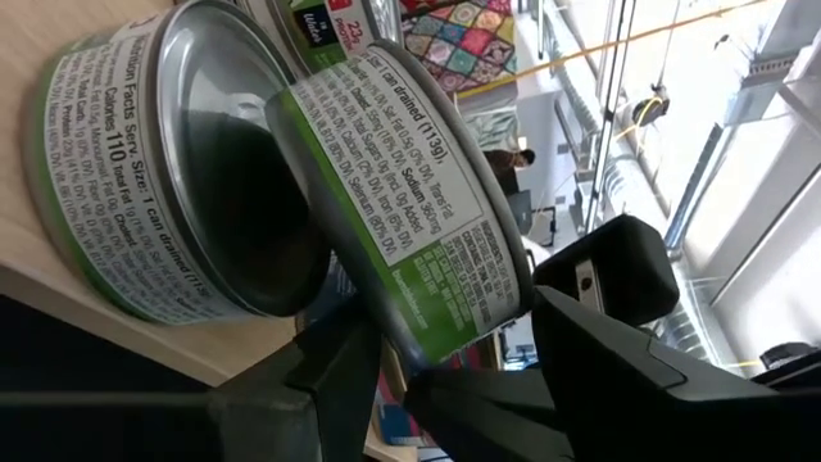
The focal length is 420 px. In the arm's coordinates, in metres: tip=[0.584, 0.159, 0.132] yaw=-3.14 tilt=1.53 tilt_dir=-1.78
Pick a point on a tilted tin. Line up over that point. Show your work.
Tilted tin: pixel (404, 211)
Spot straight below the gripper: (170, 344)
Error right in the image ~ -0.036 m (as if seen from straight overhead; perspective puts the point's pixel right of the landing spot)
Error up in the image ~ -0.010 m (as if seen from straight overhead; perspective puts the point's pixel above the landing spot)
Image right, in the arm's axes = (cos(yaw), sin(yaw)) = (cos(-3.14), sin(-3.14)) = (-1.000, -0.002)
Image up, in the arm's axes = (-sin(yaw), cos(yaw)) = (0.002, -1.000)
Move = error right * image right + error up * image up = -0.036 * (-1.000, -0.002) + (-0.010) * (0.002, -1.000) = (0.036, 0.010) m
New position = tip + move = (0.584, 0.159) + (0.036, 0.010) = (0.620, 0.169) m
Length of the move = sqrt(0.036**2 + 0.010**2) = 0.037 m
Already lined up (within 0.02 m)? 0.037 >= 0.02, so no
